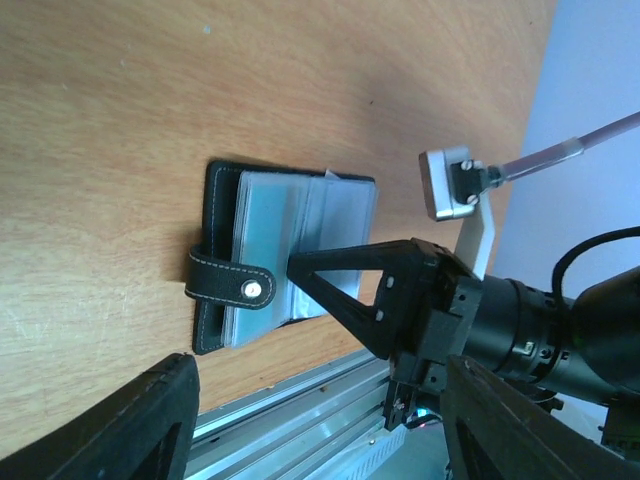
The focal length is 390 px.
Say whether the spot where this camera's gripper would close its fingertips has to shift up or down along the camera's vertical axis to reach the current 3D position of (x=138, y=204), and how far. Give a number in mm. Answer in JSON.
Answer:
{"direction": "up", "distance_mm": 48}

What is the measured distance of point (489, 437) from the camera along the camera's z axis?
7.4 cm

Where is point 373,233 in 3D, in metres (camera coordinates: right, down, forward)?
(0.048, -0.003, 0.334)

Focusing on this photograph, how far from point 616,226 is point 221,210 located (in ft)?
2.254

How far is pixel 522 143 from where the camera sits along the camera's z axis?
26.20 inches

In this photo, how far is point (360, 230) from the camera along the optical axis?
11.66 inches

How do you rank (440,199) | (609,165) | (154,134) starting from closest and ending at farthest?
(154,134), (440,199), (609,165)

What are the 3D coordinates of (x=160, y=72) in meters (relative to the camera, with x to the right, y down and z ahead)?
(-0.065, -0.069, 0.163)

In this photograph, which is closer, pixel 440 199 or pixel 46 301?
pixel 46 301

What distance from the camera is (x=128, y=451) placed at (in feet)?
0.222

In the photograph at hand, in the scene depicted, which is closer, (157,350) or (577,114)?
(157,350)

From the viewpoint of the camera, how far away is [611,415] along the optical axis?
0.729ft

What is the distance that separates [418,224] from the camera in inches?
15.87

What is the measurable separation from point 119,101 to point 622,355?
235mm

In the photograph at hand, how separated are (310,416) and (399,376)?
14.6 centimetres

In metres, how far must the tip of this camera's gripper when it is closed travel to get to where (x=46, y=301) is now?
0.117

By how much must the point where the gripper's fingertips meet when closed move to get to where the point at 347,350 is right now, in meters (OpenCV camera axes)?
(0.026, 0.066, 0.250)

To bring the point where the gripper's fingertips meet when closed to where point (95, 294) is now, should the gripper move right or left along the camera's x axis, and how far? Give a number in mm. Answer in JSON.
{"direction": "left", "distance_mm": 93}

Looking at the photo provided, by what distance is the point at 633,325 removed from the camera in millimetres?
161

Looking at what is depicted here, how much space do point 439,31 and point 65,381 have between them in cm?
37.3

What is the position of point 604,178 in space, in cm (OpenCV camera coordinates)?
(47.4, -9.6, 63.8)

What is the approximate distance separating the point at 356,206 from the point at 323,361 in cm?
13.0

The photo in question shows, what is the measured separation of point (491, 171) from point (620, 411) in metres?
0.153

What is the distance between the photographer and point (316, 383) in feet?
1.112

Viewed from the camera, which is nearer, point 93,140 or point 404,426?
point 93,140

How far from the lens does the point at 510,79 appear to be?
1.760 feet

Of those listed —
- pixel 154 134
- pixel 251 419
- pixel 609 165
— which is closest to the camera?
pixel 154 134
